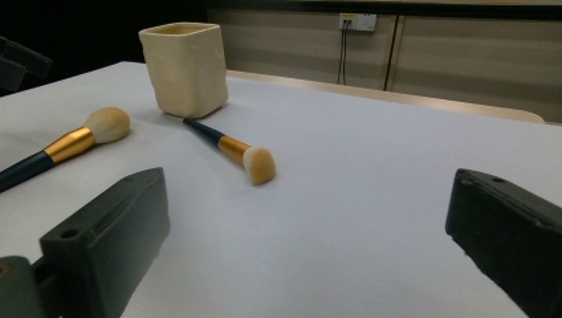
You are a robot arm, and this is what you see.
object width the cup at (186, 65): 9.6 centimetres
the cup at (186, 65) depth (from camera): 34.1 centimetres
